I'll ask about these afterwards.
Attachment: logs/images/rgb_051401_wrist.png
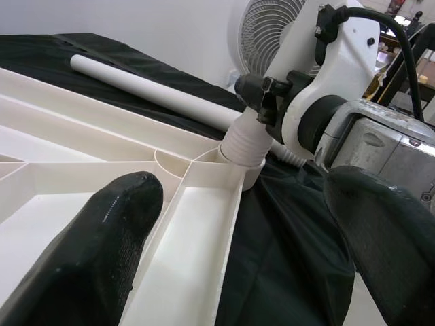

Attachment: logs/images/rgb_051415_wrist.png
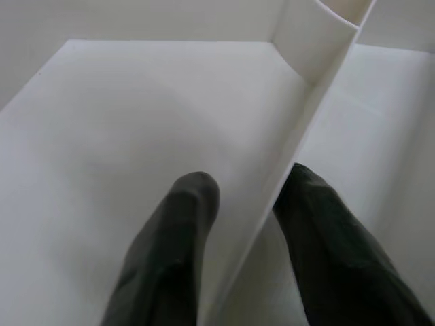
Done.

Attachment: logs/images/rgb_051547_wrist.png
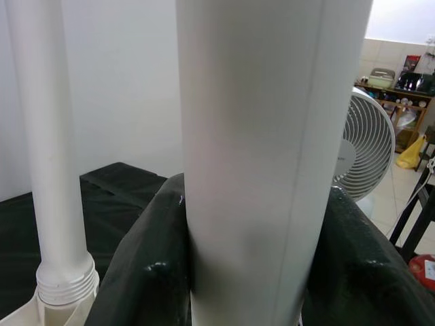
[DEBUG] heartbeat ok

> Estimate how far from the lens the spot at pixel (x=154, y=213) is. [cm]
Maybe 6.2cm.
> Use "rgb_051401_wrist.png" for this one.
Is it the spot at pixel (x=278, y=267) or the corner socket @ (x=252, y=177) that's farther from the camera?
The corner socket @ (x=252, y=177) is further away.
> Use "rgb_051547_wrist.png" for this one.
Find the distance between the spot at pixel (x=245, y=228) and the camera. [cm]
The camera is 5.6cm from the spot at pixel (x=245, y=228).
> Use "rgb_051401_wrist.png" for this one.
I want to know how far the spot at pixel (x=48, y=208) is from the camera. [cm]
Looks like 20.1cm.
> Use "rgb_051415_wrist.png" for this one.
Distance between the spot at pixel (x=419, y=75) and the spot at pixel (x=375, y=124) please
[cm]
It comes to 4.7cm.
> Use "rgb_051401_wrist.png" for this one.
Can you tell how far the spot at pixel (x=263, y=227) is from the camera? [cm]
Estimated at 25.5cm.
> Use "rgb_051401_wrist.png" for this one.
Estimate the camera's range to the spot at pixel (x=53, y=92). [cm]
Close to 28.5cm.
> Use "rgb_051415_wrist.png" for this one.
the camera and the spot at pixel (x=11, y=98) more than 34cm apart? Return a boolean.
false
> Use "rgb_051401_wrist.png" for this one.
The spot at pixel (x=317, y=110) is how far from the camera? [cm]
The camera is 19.5cm from the spot at pixel (x=317, y=110).
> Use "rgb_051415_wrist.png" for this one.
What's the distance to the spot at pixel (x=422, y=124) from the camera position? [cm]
Somewhere near 14.2cm.
